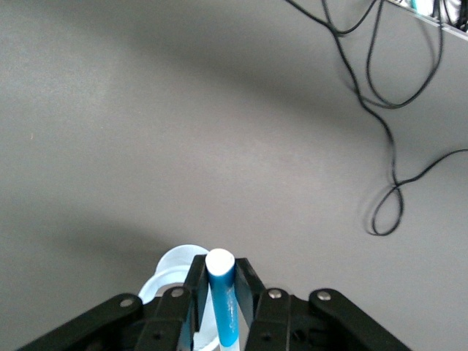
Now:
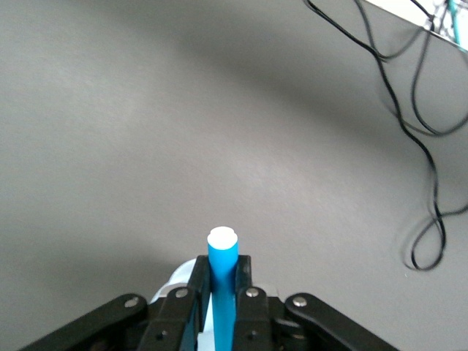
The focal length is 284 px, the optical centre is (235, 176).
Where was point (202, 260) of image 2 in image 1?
on the gripper
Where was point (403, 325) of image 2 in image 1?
[367, 284]
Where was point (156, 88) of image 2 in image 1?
[115, 89]
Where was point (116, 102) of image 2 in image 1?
[76, 108]
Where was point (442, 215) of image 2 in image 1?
[399, 183]
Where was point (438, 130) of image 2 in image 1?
[394, 102]
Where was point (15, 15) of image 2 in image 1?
out of view
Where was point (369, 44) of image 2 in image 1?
[325, 19]
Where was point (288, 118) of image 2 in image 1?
[250, 105]
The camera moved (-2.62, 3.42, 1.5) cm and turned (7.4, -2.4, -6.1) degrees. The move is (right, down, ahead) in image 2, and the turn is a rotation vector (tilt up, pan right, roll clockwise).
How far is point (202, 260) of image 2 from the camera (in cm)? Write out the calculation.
Same point in image 1: it moves with the camera, so can't triangulate
Estimated depth ≈ 15.3 cm
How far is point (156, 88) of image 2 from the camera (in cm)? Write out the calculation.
Same point in image 1: (115, 89)
Lens distortion: small
Corrected for the turn = (115, 89) rotated by (-7.4, 2.4, 6.1) degrees = (140, 118)
Shift in y = 118 - 88 = 30 px
Pixels from centre = 118 - 176 = -58 px
Depth = (focal length * move down - pixels from centre * move ahead) / shift = (284 * 3.42 - (-58) * 1.5) / 30 = (971.28 - (-87)) / 30 = 1058.28 / 30 = 35.3 cm
